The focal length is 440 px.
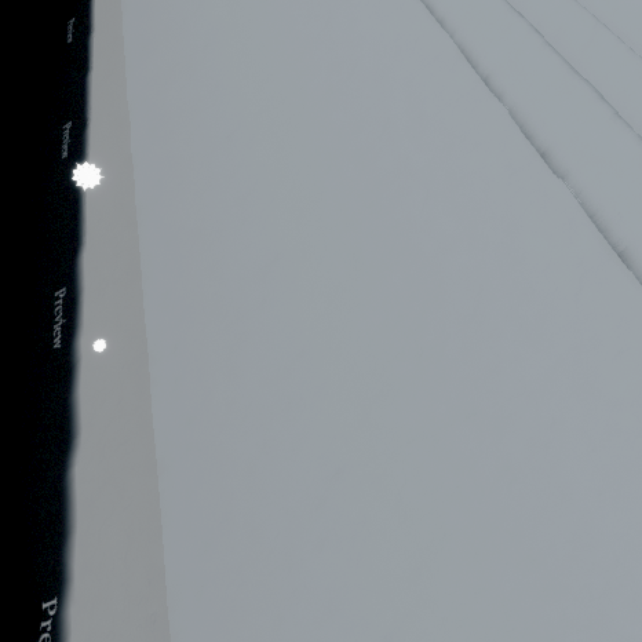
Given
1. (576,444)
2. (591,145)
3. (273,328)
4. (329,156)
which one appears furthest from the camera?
(329,156)

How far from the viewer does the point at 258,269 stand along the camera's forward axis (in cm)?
266

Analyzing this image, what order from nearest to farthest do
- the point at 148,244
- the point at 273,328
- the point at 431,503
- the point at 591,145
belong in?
the point at 431,503 → the point at 591,145 → the point at 273,328 → the point at 148,244

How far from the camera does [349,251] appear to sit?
7.89 ft

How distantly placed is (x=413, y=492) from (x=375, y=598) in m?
0.42

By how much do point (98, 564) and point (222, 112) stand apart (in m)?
3.26

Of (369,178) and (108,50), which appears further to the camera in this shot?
(108,50)

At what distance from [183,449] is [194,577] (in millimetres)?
608

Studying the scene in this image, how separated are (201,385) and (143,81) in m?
3.11

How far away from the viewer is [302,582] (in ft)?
6.29

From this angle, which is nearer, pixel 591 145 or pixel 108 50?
pixel 591 145

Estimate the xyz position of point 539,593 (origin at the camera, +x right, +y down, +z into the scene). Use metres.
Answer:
(0.77, 0.95, 1.51)

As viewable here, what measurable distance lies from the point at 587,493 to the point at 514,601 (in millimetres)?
459

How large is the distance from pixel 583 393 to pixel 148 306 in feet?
8.36

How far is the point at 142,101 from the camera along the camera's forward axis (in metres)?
3.99

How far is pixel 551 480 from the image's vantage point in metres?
1.60

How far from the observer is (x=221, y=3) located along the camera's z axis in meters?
3.99

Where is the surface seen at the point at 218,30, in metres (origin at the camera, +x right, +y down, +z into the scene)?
(-0.88, -2.54, 3.87)

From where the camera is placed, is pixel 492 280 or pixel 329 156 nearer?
pixel 492 280

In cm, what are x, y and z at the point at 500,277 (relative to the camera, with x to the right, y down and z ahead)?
(82, -20, 194)

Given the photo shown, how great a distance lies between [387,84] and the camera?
270 cm

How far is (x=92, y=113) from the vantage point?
540 centimetres

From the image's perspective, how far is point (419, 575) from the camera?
67.1 inches
